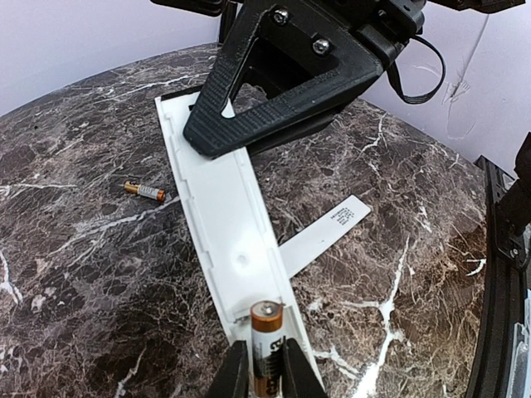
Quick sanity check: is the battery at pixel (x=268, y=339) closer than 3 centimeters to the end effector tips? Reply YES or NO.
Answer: YES
